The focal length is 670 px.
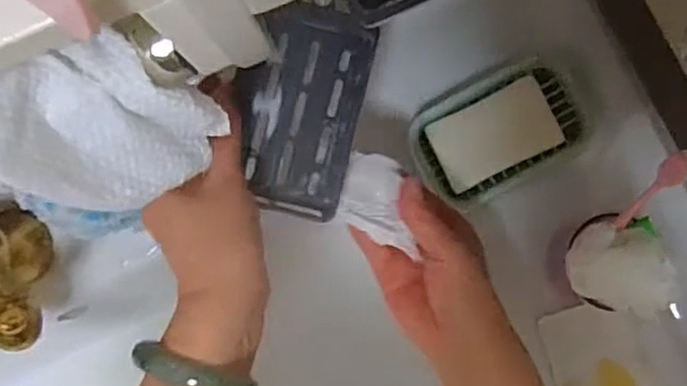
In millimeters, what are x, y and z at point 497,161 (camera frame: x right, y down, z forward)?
(121, -25, 516)

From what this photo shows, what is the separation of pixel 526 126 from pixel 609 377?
214 mm

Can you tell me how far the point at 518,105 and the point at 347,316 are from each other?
22.3 cm

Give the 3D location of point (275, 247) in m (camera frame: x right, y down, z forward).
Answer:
(-0.054, 0.045, 0.572)

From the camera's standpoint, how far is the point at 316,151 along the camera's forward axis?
0.431 m

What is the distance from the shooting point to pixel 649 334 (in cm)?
51.4

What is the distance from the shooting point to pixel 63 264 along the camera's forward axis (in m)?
0.584

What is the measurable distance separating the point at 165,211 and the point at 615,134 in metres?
0.358

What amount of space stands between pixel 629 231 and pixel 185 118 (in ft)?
0.972

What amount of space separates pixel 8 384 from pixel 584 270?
0.519m

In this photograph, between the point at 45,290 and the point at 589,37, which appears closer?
the point at 589,37

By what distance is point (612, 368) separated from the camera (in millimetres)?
521

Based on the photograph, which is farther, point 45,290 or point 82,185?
point 45,290

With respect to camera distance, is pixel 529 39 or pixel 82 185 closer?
pixel 82 185

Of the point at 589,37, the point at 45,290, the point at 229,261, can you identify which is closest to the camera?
the point at 229,261

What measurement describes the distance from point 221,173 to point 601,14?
325 mm

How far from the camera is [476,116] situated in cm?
52.3

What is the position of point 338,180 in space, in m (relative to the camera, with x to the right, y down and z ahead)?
(-0.002, -0.008, 0.430)

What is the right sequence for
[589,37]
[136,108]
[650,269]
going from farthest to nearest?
[589,37] → [650,269] → [136,108]

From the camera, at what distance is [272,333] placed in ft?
1.863

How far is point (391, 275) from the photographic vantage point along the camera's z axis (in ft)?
1.491

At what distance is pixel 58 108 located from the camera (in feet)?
0.945

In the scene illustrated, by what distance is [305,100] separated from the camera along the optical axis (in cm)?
43.4
